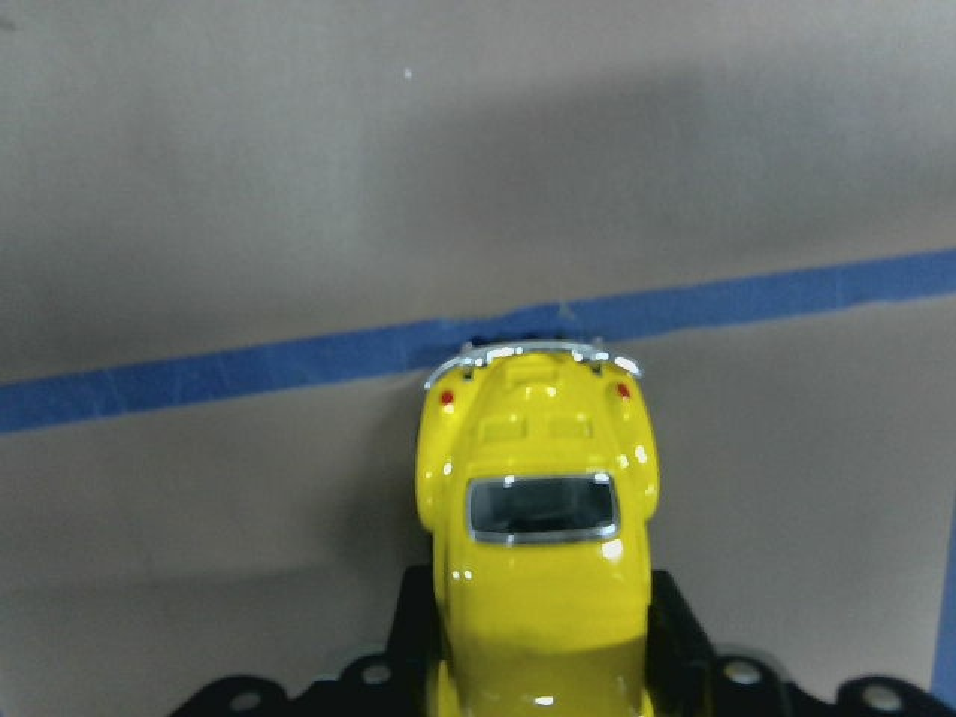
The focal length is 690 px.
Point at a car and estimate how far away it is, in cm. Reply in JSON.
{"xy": [535, 459], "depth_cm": 13.0}
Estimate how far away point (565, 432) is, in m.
0.133
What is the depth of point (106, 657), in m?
0.165
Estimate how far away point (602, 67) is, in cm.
13.1
